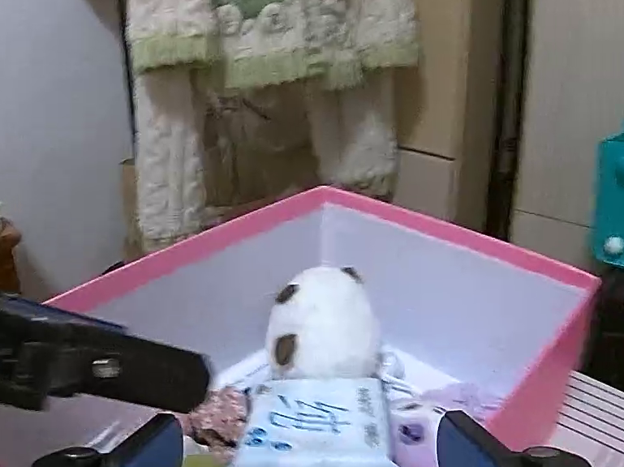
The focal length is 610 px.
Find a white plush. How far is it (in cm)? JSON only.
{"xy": [321, 324], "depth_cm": 36.2}
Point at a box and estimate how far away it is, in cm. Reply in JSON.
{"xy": [479, 246], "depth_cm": 35.9}
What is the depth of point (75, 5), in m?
1.297
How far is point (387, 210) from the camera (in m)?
0.398
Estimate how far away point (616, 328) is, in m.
0.835
